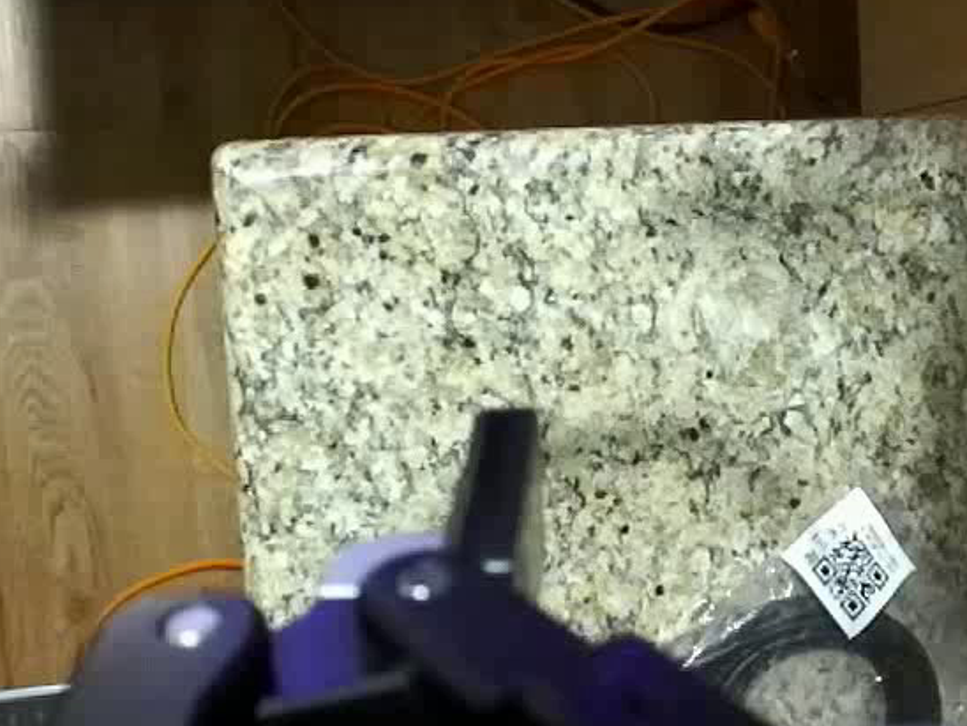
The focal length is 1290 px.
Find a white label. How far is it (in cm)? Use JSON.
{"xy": [849, 559], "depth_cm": 58.9}
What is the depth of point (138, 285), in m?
1.329
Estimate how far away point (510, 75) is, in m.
1.386
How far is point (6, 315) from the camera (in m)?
1.303
